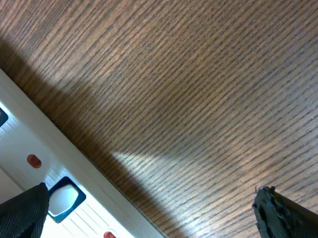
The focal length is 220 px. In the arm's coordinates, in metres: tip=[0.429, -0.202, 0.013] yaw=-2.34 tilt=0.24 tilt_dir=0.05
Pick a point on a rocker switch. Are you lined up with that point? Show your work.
Rocker switch: pixel (66, 199)
Where the gripper would land: (160, 170)
Gap right in the image: about -0.044 m
Gap up in the image: about -0.009 m
Image right, in the arm's axes = (cos(yaw), sin(yaw)) = (cos(-2.34), sin(-2.34)) = (-0.696, -0.718)
Image up, in the arm's axes = (-sin(yaw), cos(yaw)) = (0.718, -0.696)
Move = gap right * image right + gap up * image up = -0.044 * (-0.696, -0.718) + (-0.009) * (0.718, -0.696) = (0.024, 0.038) m
New position = tip + move = (0.429, -0.202) + (0.024, 0.038) = (0.453, -0.164) m
Length of the move = sqrt(0.024^2 + 0.038^2) = 0.045 m
Lined up (within 0.02 m)? 0.045 >= 0.02, so no
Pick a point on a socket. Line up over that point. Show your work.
Socket: pixel (16, 142)
Where the gripper would land: (160, 170)
Gap right in the image: about -0.068 m
Gap up in the image: about 0.019 m
Image right, in the arm's axes = (cos(yaw), sin(yaw)) = (cos(-2.34), sin(-2.34)) = (-0.696, -0.718)
Image up, in the arm's axes = (-sin(yaw), cos(yaw)) = (0.718, -0.696)
Move = gap right * image right + gap up * image up = -0.068 * (-0.696, -0.718) + 0.019 * (0.718, -0.696) = (0.061, 0.036) m
New position = tip + move = (0.429, -0.202) + (0.061, 0.036) = (0.490, -0.166) m
Length of the move = sqrt(0.061^2 + 0.036^2) = 0.071 m
Lined up already (within 0.02 m)? 0.071 >= 0.02, so no
